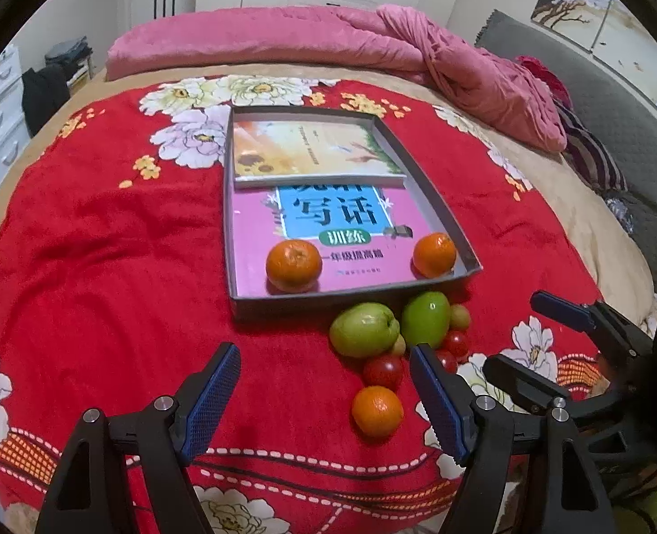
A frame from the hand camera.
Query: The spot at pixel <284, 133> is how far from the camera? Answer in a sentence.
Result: The spot at pixel <284, 133> sits about 33.6 cm away.
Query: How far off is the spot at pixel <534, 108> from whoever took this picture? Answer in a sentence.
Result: That's 56.9 cm.
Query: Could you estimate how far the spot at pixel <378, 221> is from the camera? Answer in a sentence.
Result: It's roughly 28.4 cm from the lens.
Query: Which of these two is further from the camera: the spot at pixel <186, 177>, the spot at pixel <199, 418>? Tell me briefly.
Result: Probably the spot at pixel <186, 177>.
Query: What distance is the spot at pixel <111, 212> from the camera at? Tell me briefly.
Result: Looks like 21.5 cm.
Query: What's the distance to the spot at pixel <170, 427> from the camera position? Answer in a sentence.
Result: The camera is 6.2 cm from the spot at pixel <170, 427>.
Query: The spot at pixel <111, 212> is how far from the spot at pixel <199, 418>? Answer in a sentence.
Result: That's roughly 25.4 cm.
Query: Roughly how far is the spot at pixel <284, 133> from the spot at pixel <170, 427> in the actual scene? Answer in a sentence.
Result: That's roughly 35.5 cm.
